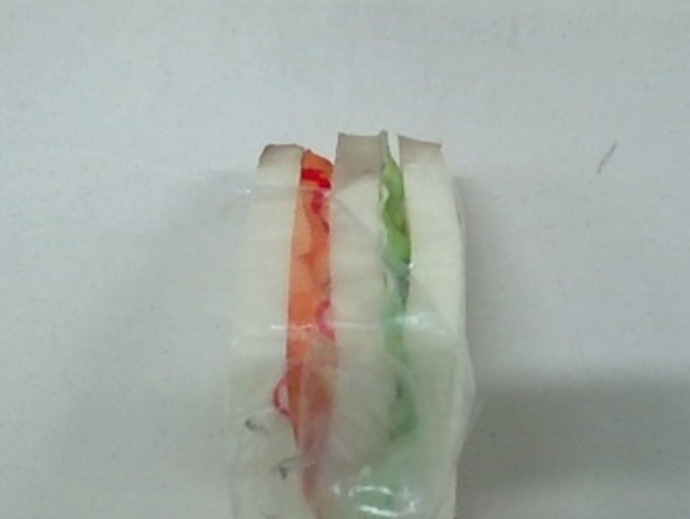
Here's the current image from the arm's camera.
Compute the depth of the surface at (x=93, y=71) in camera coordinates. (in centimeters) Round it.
24 centimeters.
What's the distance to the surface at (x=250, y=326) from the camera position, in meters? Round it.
0.15 meters.
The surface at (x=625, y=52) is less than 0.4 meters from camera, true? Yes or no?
Yes.
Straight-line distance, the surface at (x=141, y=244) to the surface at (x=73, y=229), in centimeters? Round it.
2 centimeters.
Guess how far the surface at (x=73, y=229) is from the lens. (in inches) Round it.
9 inches.
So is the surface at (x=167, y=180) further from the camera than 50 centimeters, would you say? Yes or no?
No.
